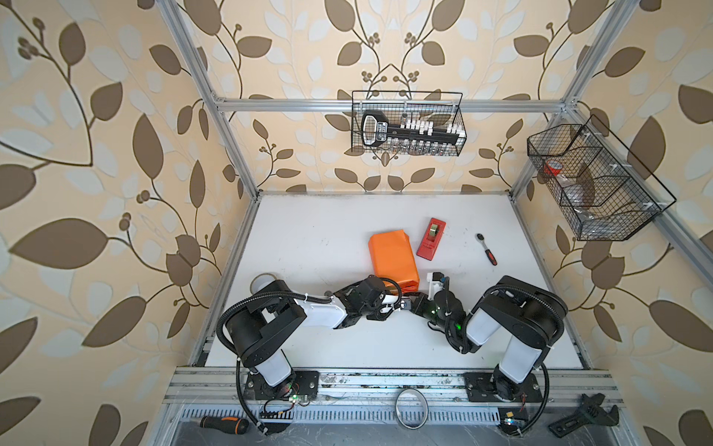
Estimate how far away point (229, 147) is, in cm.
105.4
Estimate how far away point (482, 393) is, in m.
0.737
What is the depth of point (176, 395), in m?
0.746
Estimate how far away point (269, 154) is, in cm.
110.9
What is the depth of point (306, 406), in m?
0.724
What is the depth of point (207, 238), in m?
0.933
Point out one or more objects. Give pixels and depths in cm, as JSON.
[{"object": "socket set black rail", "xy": [413, 136], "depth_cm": 85.5}, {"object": "black adjustable wrench", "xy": [591, 411], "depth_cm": 70.7}, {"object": "metal ring", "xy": [411, 405], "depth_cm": 72.9}, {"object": "aluminium front rail", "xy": [200, 396], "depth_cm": 74.0}, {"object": "ratchet wrench red handle", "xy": [479, 236], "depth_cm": 106.0}]
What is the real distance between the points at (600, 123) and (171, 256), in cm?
126.2
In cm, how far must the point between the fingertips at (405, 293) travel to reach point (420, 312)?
10.4
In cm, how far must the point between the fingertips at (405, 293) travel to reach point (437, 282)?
13.2
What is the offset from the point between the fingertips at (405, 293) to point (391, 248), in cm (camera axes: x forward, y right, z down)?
5.7, -4.4, -14.8
